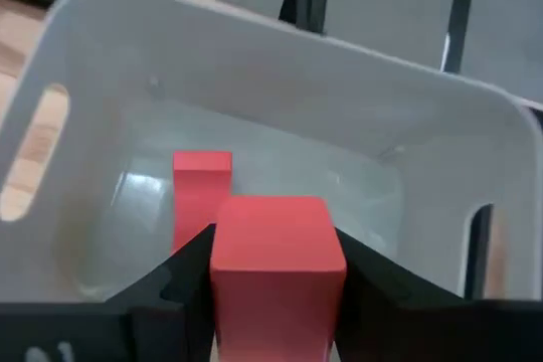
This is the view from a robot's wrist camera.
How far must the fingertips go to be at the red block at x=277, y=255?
33 millimetres
